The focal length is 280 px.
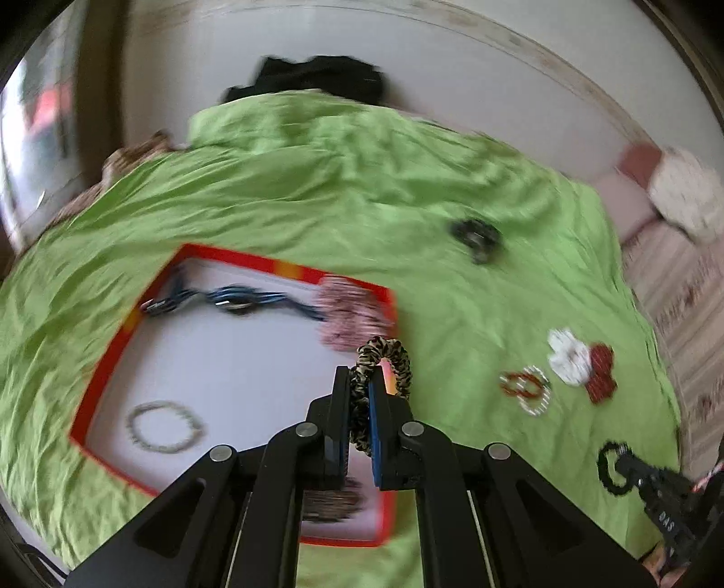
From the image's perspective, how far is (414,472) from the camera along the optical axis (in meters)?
0.07

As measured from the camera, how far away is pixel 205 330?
249mm

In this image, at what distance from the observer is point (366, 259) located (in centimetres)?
39.1

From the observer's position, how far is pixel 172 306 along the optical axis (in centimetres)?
24.7

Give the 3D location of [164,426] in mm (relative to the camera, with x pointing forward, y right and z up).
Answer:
(174, -164, -105)

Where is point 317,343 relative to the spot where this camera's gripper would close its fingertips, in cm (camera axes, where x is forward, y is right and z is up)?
(14.6, -4.2, -0.6)

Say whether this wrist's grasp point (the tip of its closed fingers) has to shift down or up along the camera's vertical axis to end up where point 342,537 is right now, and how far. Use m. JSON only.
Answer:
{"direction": "down", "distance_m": 0.142}

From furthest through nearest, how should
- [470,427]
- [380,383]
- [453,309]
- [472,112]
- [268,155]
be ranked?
[472,112]
[268,155]
[453,309]
[470,427]
[380,383]

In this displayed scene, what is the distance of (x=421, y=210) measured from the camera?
0.50 metres

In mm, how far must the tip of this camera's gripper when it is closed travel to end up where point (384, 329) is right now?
143

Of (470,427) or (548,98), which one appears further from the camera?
(548,98)

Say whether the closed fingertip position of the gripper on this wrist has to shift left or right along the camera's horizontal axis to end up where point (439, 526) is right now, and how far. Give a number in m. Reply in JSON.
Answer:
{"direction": "right", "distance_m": 0.018}

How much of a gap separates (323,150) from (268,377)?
44.6 cm

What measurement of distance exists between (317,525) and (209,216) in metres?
0.43

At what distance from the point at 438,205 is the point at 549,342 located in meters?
0.33

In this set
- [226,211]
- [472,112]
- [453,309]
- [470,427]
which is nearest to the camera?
[470,427]

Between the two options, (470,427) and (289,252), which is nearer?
(470,427)

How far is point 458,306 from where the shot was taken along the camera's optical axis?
368 millimetres

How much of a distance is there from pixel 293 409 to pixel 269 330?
0.288 feet

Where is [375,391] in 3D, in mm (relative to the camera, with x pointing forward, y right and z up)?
(101, 6, -33)

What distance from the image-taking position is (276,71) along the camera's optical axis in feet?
1.64

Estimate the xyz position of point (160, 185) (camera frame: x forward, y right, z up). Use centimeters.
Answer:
(39.1, -37.6, 22.1)

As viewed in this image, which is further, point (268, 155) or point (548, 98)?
point (548, 98)

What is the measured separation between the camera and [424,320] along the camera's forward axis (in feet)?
1.10

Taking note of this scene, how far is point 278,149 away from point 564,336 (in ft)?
1.95

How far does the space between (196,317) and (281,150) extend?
36.8 centimetres

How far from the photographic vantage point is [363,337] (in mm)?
264
